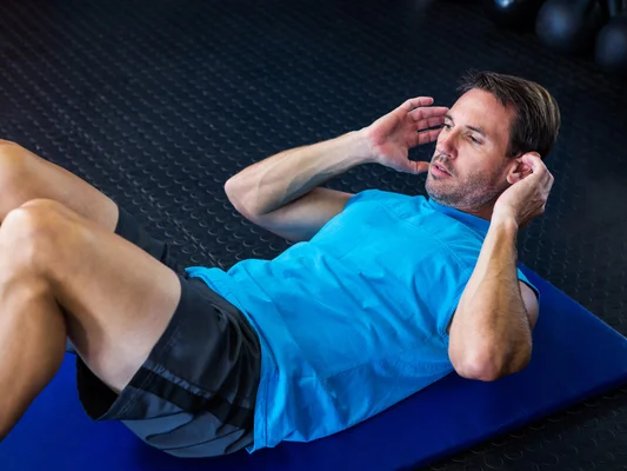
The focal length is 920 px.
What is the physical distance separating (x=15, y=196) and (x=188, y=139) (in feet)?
5.07

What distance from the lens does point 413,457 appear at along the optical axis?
1997 mm

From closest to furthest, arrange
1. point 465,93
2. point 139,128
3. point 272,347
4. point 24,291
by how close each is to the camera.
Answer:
point 24,291
point 272,347
point 465,93
point 139,128

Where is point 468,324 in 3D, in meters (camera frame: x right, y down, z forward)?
(0.31, 0.18, 1.86)

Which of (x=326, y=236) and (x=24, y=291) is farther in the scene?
(x=326, y=236)

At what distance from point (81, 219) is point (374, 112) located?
2.10 metres

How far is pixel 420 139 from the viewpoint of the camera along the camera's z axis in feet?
8.11

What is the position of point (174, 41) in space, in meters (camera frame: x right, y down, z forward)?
(-0.63, -0.88, 4.17)

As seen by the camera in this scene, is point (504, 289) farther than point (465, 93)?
No

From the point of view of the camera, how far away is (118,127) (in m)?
3.49

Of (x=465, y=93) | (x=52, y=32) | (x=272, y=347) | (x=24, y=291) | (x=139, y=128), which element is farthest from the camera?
(x=52, y=32)

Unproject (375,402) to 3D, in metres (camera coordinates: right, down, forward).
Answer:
(0.14, 0.37, 2.05)

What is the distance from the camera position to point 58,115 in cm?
356

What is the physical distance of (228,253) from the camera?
9.17 ft

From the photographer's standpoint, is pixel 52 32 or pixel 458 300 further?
pixel 52 32

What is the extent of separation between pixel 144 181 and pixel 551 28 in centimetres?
194

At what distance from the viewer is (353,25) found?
14.3 ft

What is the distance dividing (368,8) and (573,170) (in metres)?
1.63

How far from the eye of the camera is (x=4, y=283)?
1.61 metres

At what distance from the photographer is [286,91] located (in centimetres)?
378

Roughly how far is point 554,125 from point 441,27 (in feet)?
7.16

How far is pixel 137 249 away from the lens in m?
1.76

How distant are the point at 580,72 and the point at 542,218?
1.18 meters
